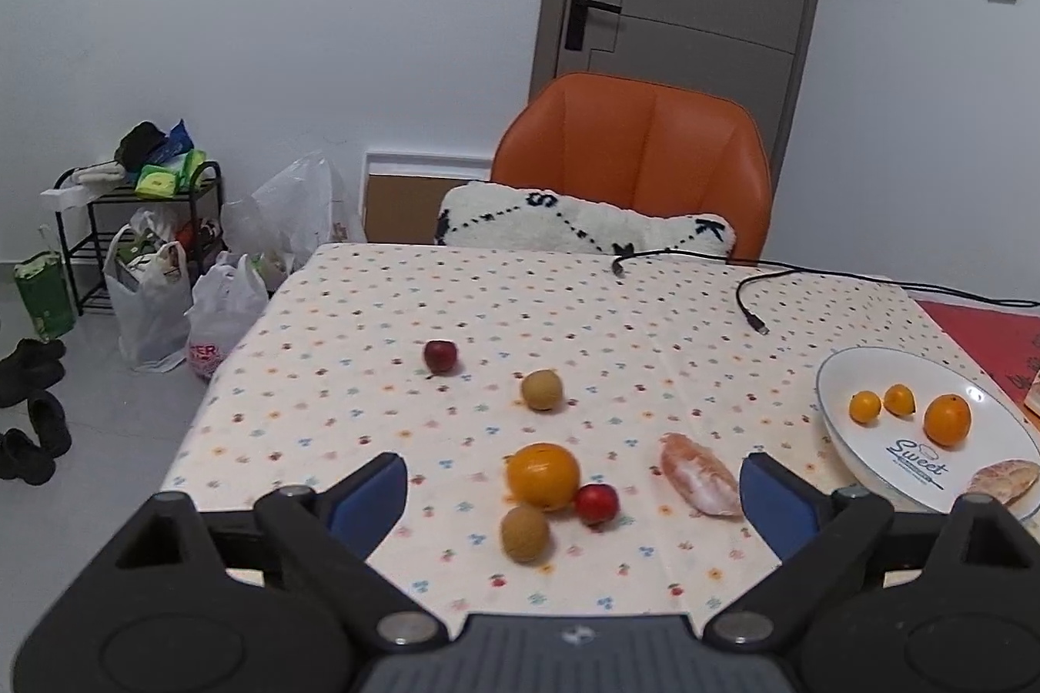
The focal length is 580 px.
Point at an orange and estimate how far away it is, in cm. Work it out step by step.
Location: (541, 475)
Edges: (506, 477), (580, 477)
Span in pixels = 580 - 506 = 74 px
Real span: about 3.8 cm
Depth = focal length * real span / span in pixels = 580 * 3.8 / 74 = 29.8 cm
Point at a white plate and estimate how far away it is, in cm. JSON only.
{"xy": [891, 450], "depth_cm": 37.1}
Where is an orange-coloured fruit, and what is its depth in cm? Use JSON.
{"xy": [900, 402], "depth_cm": 40.2}
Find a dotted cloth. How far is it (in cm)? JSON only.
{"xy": [327, 385], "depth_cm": 35.9}
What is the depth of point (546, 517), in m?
0.295
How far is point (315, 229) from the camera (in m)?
1.459
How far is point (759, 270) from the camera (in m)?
0.647
